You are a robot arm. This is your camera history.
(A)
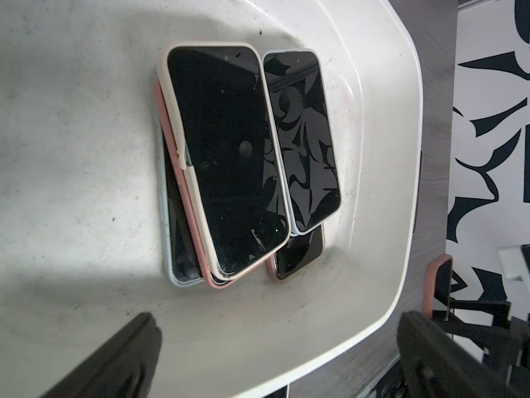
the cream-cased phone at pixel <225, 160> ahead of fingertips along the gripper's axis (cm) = 10
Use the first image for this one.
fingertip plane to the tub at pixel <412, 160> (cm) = 20
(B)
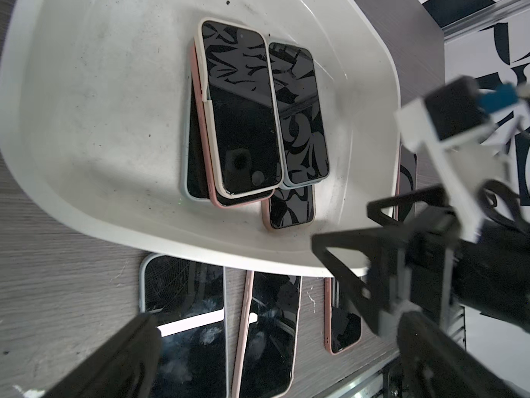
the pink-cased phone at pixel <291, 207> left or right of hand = right
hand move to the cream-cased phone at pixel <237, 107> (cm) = 3 to the left / 4 up / 18 forward
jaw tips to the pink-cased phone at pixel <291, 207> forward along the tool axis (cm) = 19
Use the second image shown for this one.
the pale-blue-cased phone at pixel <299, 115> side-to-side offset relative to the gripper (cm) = 3 to the right
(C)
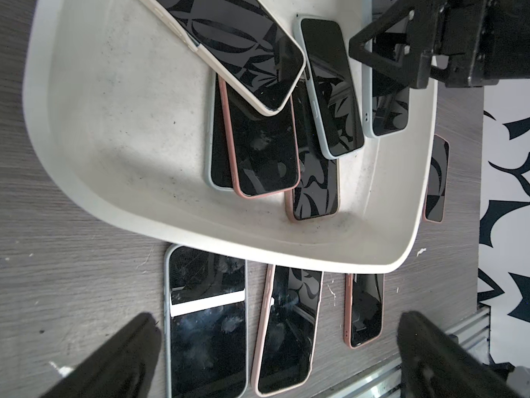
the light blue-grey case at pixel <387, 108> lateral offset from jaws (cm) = 11 to the right
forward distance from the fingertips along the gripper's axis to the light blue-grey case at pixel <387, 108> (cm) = 19
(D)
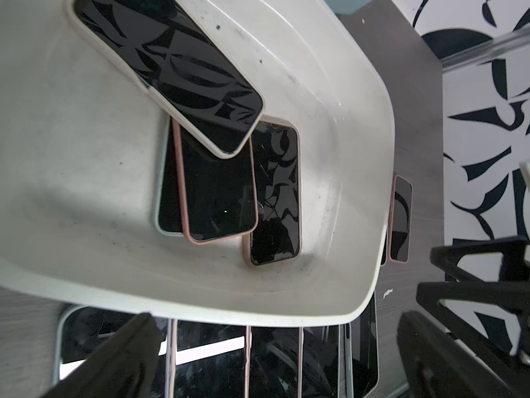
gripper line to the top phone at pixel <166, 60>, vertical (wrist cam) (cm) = 8 up
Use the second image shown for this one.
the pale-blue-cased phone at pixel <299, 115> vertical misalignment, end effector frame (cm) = 2 up
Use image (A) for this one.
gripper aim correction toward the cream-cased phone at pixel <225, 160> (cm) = 3 to the left / 2 up
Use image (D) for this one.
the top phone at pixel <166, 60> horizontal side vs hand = left
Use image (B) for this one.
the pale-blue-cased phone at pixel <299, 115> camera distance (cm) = 29
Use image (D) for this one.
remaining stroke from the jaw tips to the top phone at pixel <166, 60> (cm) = 16
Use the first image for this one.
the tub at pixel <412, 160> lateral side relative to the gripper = right
